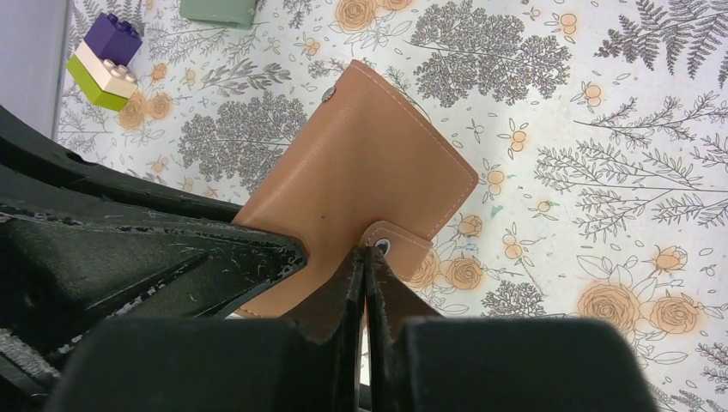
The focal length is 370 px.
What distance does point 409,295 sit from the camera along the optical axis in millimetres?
94

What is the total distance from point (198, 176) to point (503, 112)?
304mm

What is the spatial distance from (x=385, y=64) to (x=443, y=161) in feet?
0.698

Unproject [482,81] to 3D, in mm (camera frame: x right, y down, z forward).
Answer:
(94, -105, 303)

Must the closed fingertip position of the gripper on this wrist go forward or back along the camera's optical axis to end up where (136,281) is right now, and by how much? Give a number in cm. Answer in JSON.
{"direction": "back", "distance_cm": 3.1}

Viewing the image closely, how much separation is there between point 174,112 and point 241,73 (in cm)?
9.2

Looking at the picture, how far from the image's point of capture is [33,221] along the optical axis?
93 millimetres

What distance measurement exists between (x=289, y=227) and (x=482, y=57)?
0.806ft

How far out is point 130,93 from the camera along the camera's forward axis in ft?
1.375

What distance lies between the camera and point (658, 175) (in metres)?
0.265

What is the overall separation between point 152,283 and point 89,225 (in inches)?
1.08

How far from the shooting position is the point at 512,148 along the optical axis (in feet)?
0.968

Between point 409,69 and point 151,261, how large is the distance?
26.9 centimetres

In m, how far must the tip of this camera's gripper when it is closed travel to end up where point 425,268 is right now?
0.176

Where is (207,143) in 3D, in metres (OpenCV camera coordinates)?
(-0.167, -0.070, 0.387)

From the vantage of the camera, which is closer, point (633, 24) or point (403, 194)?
point (403, 194)

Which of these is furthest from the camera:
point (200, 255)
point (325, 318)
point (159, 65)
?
point (159, 65)

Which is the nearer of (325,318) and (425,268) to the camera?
(325,318)

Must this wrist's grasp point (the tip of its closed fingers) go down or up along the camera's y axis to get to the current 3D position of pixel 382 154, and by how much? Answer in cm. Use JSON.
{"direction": "up", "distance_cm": 3.9}

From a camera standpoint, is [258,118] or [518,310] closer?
[518,310]

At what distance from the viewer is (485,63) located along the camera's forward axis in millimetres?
303

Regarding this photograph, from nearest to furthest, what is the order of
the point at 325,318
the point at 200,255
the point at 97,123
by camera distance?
the point at 325,318 < the point at 200,255 < the point at 97,123

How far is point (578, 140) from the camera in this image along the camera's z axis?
281 millimetres

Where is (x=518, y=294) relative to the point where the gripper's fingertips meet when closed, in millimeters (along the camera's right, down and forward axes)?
(120, 49, 143)

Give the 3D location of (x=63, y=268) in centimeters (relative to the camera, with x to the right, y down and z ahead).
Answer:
(-9.0, 1.7, 10.8)

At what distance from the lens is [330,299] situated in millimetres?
91

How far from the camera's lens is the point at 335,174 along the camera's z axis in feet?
0.442
